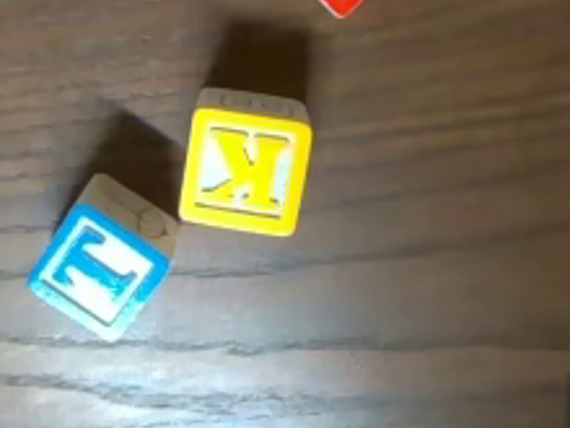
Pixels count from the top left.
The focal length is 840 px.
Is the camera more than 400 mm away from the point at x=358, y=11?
nope

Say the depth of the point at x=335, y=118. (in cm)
24.3 cm

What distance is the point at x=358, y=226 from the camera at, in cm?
25.3 cm

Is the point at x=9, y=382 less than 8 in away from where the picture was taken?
nope

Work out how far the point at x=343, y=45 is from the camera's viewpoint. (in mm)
236 mm

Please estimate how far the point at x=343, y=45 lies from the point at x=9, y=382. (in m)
0.149 m

